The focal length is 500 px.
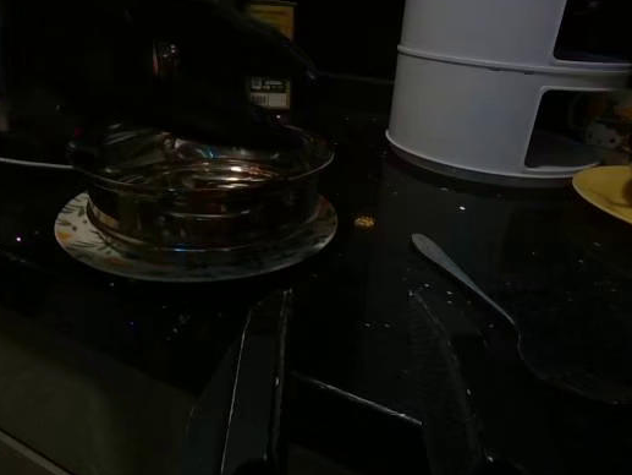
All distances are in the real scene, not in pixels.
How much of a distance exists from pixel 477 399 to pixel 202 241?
23.3cm

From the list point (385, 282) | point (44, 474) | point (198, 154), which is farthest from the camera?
point (44, 474)

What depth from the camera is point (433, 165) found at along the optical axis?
511 millimetres

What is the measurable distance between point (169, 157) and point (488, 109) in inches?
11.72

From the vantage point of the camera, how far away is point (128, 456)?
1.243ft

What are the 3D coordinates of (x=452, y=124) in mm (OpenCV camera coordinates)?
(136, -113, 489)

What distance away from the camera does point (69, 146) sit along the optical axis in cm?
31.0

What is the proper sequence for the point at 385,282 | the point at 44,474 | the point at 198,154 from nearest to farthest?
the point at 385,282 < the point at 198,154 < the point at 44,474

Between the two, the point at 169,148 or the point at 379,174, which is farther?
the point at 379,174

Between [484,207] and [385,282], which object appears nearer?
[385,282]

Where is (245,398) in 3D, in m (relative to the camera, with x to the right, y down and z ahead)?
(-0.011, 0.024, 0.074)

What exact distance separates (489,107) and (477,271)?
0.699 ft

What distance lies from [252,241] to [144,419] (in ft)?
0.520

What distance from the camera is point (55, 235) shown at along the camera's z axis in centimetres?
30.8

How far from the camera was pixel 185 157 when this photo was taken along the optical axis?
366 mm

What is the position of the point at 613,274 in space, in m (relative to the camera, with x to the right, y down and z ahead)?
(0.199, 0.025, 0.329)

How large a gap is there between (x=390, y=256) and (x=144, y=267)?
15.7cm

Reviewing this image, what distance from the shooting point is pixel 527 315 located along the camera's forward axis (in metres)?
0.276

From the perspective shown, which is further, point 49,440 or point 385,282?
point 49,440

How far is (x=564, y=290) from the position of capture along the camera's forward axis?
30.6 cm

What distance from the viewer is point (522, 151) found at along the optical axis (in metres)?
0.470

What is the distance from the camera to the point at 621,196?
467 mm

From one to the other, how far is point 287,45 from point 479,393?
0.650ft
